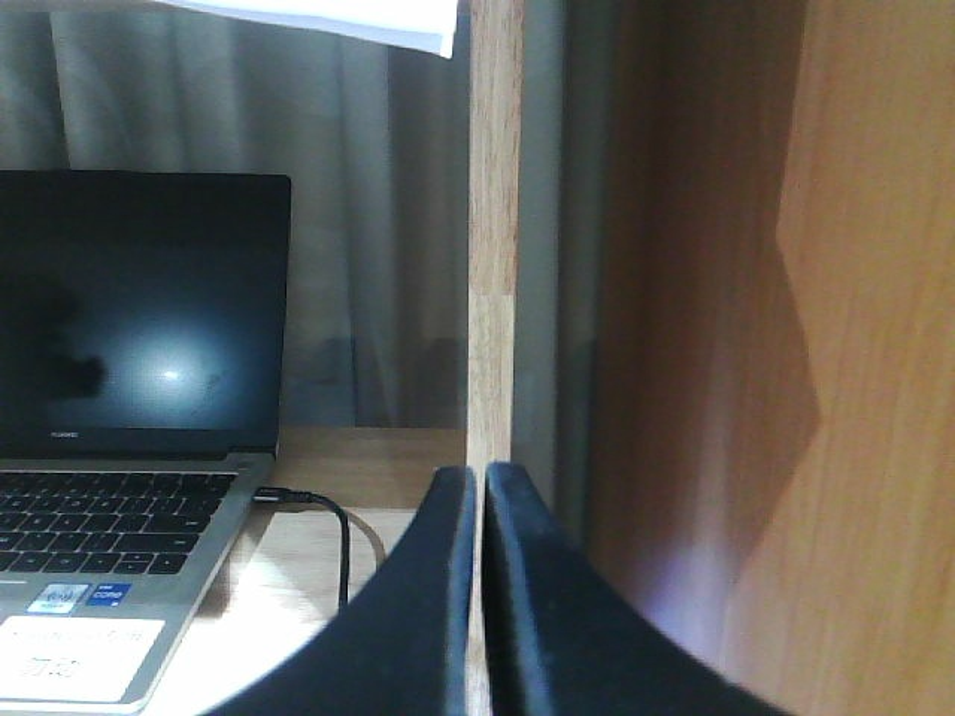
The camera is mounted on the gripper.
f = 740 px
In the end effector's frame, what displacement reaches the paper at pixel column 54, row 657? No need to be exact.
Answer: left: 20 cm, down: 20 cm and forward: 17 cm
